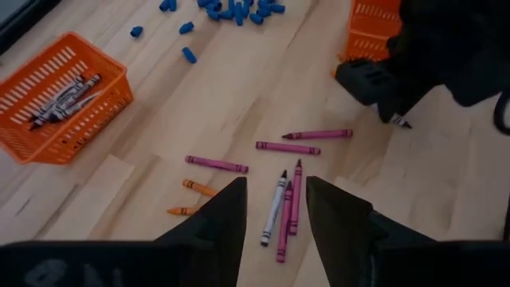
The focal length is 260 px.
Input: Quick check: is the hand left or right of the orange crayon near [205, 190] in the frame?
A: right
B: left
Output: A
Input: Which is closer to the tips of the gripper's fingers, the thin magenta crayon near [288, 195] or the thin purple crayon near [344, 134]?
A: the thin magenta crayon
B: the thin purple crayon
Output: A
Input: with the thin purple crayon near [344, 134] as reference, is the orange crayon near [205, 190] up or down in the image
A: down
B: up
Output: A
